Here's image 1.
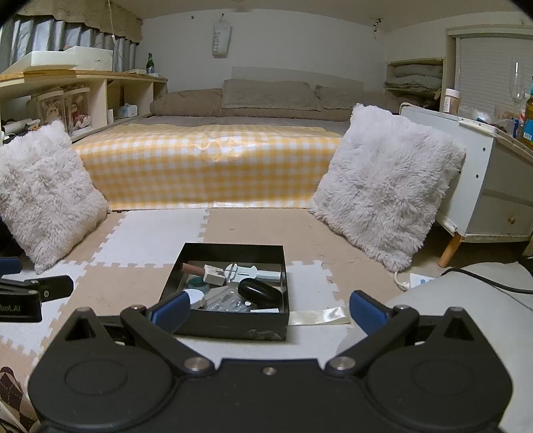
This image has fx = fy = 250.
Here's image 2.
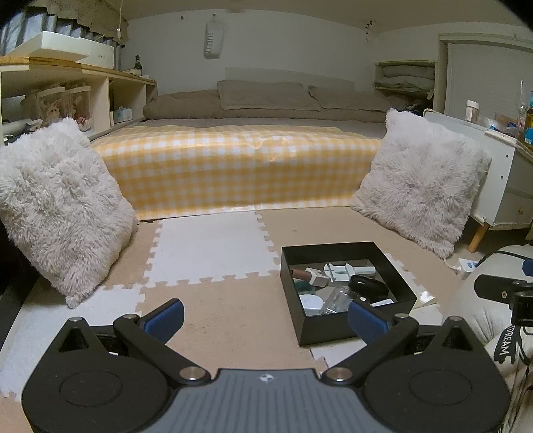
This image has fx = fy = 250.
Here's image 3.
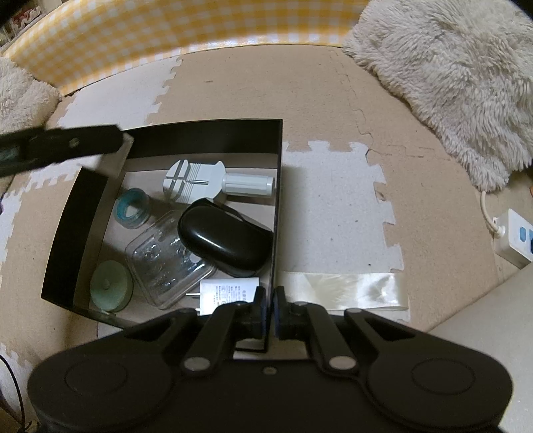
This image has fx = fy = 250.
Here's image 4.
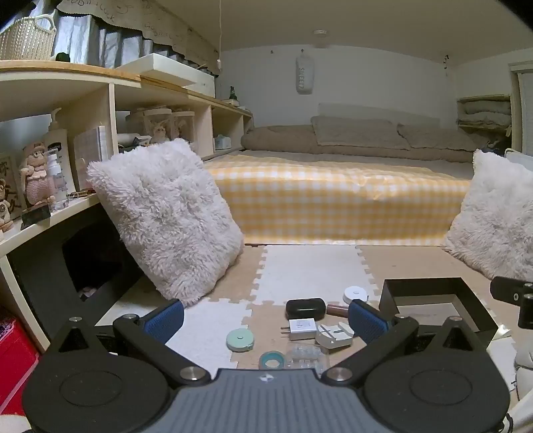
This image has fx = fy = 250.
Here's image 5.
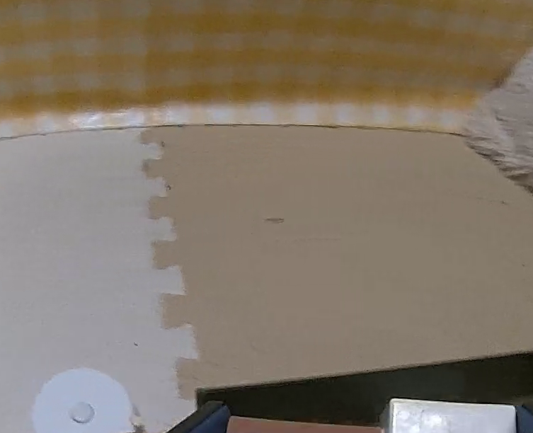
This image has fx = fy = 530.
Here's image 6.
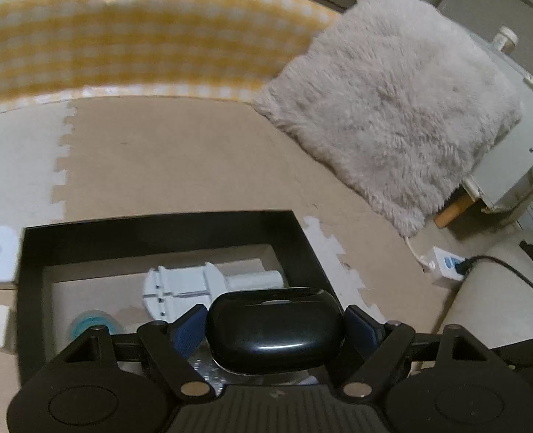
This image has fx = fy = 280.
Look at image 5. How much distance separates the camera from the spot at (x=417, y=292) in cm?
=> 33.7
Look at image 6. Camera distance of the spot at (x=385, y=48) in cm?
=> 32.3
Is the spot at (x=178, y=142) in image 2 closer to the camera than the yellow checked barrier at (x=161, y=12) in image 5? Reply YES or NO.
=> NO
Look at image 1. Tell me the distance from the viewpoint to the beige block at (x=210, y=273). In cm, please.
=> 44.7
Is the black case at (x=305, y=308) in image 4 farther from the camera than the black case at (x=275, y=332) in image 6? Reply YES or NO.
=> YES
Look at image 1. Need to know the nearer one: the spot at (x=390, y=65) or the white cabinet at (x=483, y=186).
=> white cabinet at (x=483, y=186)
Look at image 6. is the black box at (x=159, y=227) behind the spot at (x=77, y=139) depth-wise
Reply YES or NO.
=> NO
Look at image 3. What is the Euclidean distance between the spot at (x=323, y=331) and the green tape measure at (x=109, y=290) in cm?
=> 20.8
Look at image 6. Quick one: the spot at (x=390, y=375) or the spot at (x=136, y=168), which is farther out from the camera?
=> spot at (x=136, y=168)
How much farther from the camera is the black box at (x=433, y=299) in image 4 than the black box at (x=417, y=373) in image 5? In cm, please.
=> 23.4
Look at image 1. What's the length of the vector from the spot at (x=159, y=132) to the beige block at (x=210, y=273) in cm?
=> 55.1
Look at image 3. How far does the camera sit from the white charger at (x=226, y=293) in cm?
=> 17.9
